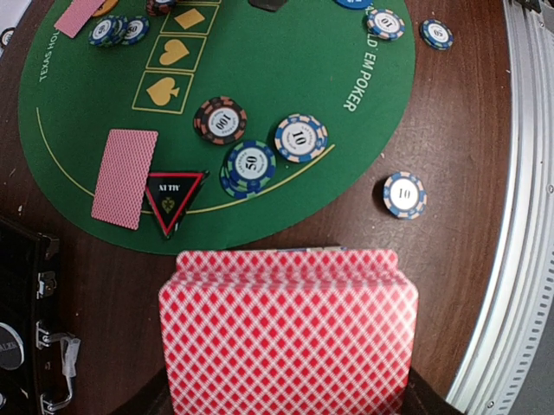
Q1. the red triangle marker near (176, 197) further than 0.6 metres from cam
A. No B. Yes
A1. A. No

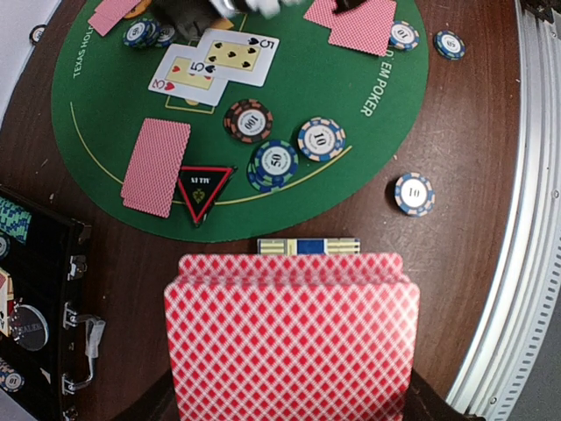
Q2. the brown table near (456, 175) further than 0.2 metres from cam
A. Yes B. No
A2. A. Yes

